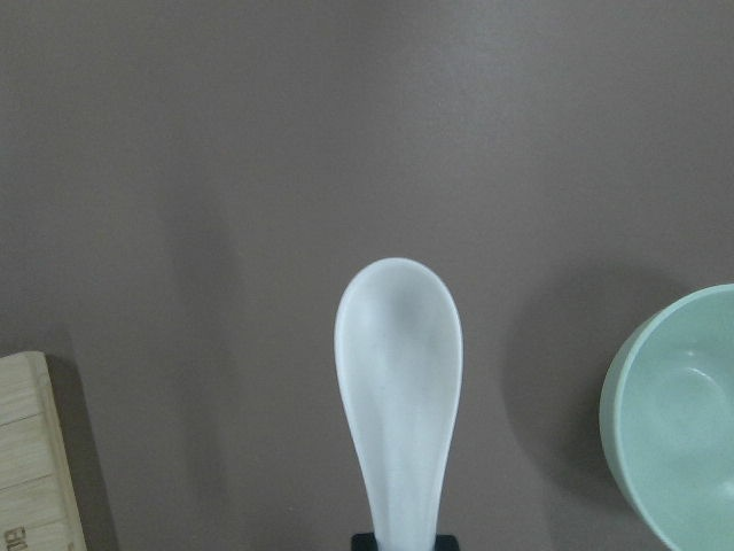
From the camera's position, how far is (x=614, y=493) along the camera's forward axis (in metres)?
0.28

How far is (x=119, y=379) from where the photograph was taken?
0.942ft

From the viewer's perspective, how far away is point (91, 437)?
0.28 m

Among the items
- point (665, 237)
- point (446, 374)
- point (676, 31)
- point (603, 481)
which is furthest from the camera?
point (676, 31)

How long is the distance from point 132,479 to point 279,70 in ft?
0.80

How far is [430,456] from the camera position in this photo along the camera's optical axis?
150mm

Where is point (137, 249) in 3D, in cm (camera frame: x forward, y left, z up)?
(29.9, 12.9, 1.6)

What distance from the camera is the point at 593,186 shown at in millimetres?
311

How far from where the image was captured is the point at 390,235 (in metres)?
0.30

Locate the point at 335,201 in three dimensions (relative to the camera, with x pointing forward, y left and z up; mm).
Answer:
(306, 18, 44)

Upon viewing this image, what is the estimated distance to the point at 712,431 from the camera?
28.4 cm

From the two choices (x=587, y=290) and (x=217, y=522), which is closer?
(x=217, y=522)

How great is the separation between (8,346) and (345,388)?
0.748 ft

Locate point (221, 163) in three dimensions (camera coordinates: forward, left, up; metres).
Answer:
(0.308, 0.084, 0.066)

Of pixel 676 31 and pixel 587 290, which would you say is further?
pixel 676 31

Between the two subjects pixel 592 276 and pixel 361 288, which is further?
pixel 592 276

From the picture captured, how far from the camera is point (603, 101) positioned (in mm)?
320

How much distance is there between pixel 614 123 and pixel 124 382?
1.039 ft

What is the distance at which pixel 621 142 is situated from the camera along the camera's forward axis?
31.6cm

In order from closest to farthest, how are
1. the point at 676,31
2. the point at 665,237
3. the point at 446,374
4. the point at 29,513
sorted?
the point at 446,374 < the point at 29,513 < the point at 665,237 < the point at 676,31

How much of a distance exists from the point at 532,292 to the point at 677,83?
0.16m

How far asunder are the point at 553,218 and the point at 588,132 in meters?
0.06

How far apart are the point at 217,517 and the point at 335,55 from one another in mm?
268
